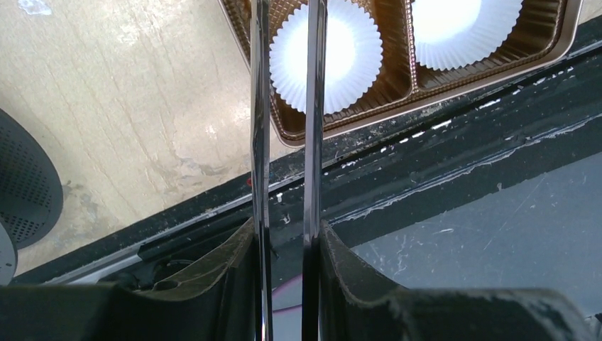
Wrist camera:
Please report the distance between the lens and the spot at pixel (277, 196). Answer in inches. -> It's 12.1 inches away.
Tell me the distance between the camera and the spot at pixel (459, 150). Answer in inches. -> Around 11.8 inches.
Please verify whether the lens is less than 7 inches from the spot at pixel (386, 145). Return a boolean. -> False
